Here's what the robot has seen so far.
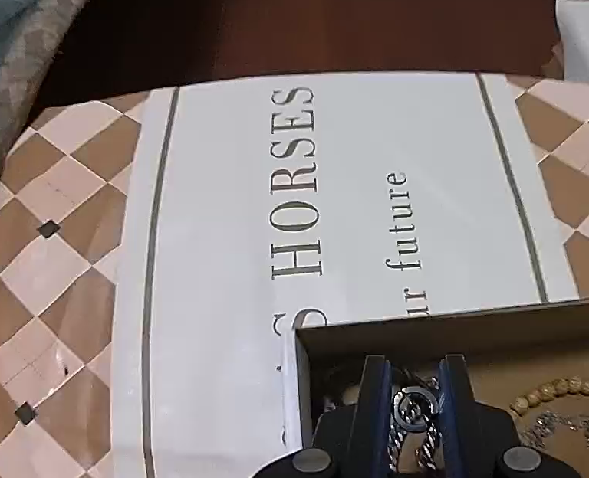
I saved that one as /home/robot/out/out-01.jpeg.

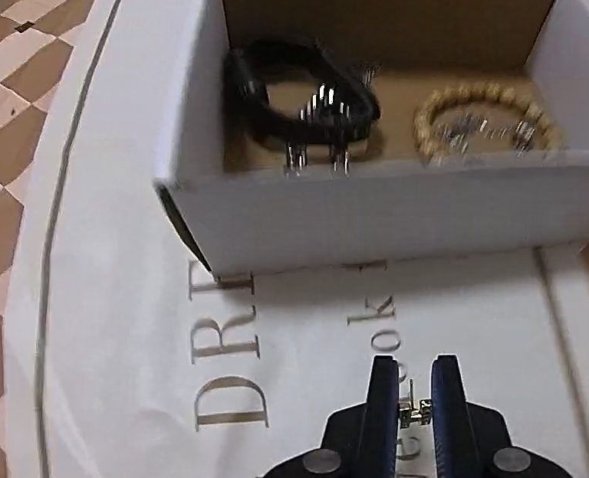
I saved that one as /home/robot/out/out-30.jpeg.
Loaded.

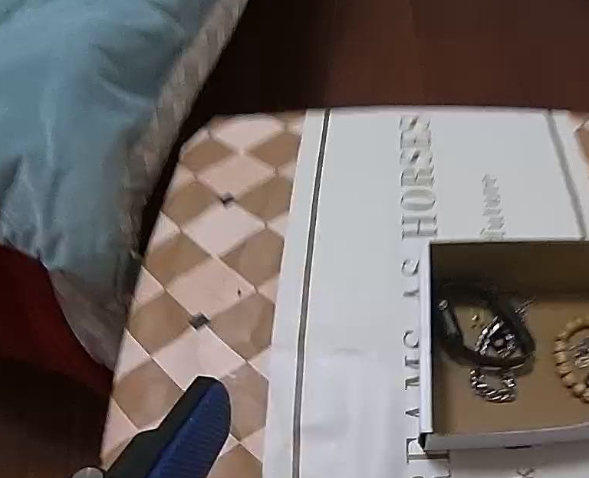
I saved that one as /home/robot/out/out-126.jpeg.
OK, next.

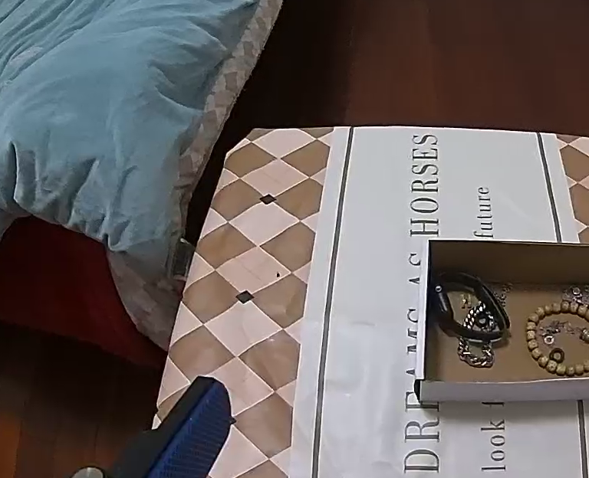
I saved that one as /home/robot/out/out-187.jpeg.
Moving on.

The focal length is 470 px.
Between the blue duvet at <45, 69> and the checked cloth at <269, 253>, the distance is 361 mm.
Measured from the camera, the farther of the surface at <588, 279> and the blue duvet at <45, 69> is the blue duvet at <45, 69>.
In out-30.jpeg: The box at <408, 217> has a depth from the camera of 159 mm.
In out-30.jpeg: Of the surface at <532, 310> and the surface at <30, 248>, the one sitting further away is the surface at <30, 248>.
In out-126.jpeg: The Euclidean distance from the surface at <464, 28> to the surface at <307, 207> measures 1178 mm.
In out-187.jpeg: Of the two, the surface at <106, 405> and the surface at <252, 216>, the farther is the surface at <106, 405>.
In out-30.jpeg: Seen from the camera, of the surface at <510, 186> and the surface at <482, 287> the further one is the surface at <482, 287>.
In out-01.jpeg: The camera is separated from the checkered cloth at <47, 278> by 278 mm.
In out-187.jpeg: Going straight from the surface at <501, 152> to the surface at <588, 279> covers 189 mm.
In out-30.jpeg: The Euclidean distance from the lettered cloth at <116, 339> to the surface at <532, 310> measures 178 mm.
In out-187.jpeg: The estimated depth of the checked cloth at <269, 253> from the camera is 488 mm.
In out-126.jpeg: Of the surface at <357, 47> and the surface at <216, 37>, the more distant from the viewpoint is the surface at <357, 47>.
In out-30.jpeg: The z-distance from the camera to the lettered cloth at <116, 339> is 187 mm.
